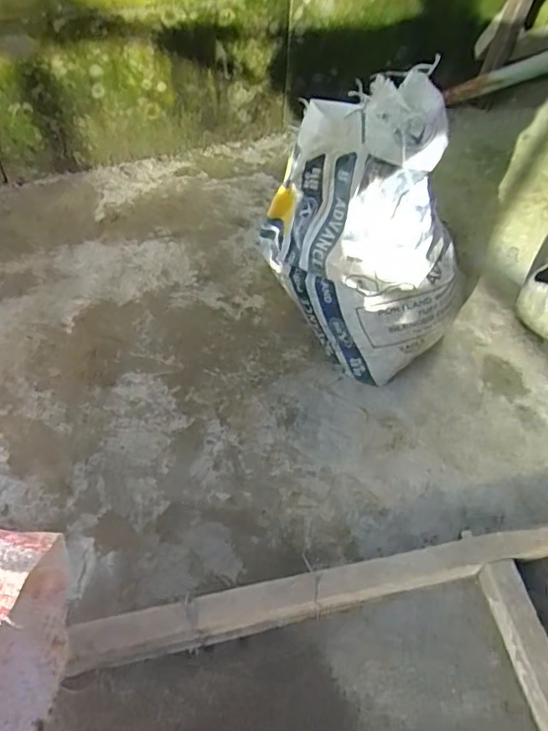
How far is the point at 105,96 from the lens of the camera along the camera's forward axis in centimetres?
123.4

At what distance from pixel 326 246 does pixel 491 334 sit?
1.458ft

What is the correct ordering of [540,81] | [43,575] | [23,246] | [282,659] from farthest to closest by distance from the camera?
1. [540,81]
2. [23,246]
3. [282,659]
4. [43,575]

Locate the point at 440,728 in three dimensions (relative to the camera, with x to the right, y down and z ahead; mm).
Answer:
(215, 470, 691)

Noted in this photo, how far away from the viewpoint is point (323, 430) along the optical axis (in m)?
0.957

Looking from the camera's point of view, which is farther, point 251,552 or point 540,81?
point 540,81

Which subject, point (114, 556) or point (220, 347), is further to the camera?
point (220, 347)

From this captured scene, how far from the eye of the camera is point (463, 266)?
1224 mm

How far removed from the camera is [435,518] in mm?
872

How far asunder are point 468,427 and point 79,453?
0.695 meters

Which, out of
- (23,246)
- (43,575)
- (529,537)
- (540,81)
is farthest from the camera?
(540,81)

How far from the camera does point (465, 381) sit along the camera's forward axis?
1.037m

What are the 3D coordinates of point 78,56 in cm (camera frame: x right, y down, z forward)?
(-41.8, -65.9, 114.2)

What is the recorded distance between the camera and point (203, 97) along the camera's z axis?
1.337 metres

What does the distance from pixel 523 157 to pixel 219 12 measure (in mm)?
972

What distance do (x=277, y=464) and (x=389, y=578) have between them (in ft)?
0.843

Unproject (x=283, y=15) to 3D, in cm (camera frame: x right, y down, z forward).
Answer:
(2.2, -81.6, 124.7)

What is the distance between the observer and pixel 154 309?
1.115 meters

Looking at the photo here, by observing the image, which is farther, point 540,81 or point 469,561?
point 540,81

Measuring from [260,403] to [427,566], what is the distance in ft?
1.305

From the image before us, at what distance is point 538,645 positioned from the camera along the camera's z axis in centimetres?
70.9

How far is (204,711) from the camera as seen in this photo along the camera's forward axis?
0.677 meters

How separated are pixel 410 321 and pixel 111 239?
709 millimetres
